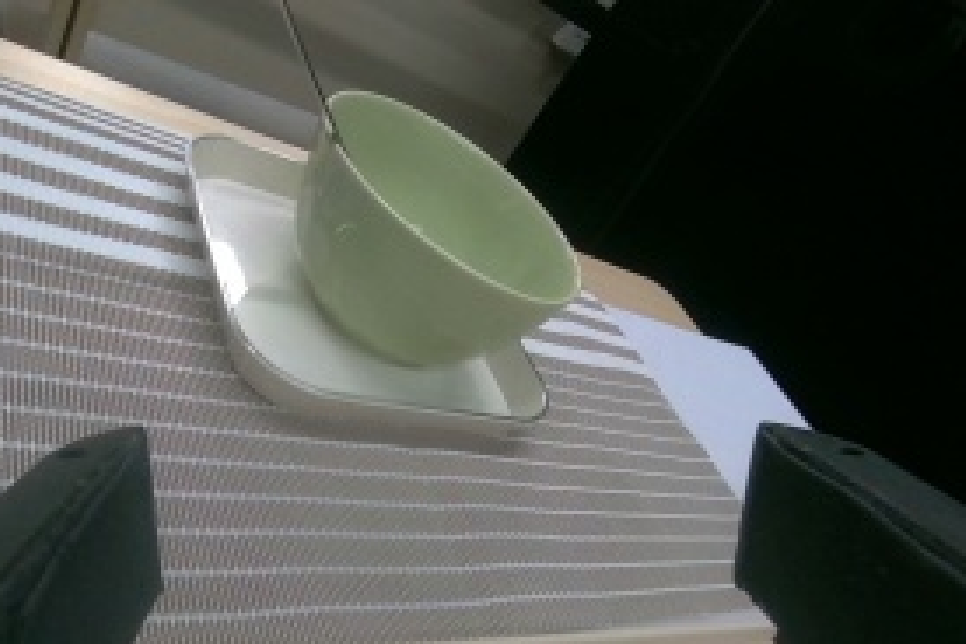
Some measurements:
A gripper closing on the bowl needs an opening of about 9.9 centimetres.
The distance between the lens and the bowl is 24.9 centimetres.
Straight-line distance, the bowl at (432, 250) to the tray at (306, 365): 6.6 centimetres.
